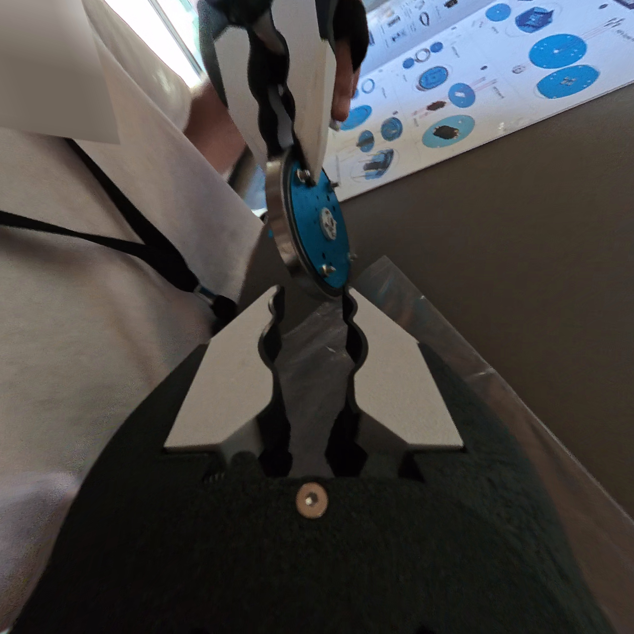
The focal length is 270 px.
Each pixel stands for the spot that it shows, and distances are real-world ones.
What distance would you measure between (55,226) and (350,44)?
0.197m

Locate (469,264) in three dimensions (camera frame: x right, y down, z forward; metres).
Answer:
(0.095, -0.033, 0.166)

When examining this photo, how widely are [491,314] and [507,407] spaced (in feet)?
0.162

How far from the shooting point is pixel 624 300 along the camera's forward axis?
0.411 feet

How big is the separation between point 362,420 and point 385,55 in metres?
0.433

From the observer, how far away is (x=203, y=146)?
0.352 meters

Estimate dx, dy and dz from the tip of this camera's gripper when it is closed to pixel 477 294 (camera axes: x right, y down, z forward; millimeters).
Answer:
(95, 2, 3)

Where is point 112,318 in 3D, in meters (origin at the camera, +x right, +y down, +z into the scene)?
(-0.130, 0.001, 0.169)

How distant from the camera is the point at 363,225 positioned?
22.1 centimetres

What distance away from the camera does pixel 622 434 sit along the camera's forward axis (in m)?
0.106

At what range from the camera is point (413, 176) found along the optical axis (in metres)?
0.221

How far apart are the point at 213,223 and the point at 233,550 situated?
0.256 metres

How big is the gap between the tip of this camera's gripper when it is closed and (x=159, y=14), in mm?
3026

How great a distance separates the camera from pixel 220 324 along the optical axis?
23.9 centimetres

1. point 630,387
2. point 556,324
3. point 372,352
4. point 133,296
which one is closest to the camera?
point 372,352

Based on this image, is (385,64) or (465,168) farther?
(385,64)

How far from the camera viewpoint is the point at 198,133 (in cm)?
34.2

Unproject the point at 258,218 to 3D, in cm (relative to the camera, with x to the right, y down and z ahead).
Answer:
(-6.8, -11.4, 30.6)

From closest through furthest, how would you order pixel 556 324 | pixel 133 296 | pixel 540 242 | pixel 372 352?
1. pixel 372 352
2. pixel 556 324
3. pixel 540 242
4. pixel 133 296

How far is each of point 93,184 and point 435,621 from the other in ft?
0.812

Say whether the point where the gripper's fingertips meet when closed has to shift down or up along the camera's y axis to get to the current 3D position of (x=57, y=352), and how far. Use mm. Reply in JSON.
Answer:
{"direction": "down", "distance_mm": 34}

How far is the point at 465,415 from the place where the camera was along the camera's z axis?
0.228ft

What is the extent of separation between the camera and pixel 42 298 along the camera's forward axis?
0.149 metres

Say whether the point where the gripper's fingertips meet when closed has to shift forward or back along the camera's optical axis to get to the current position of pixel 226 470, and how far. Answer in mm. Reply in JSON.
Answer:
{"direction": "back", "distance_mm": 87}

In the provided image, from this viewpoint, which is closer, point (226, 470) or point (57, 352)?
point (226, 470)

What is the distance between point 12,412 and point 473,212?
284mm

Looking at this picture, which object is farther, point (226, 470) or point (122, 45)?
point (122, 45)
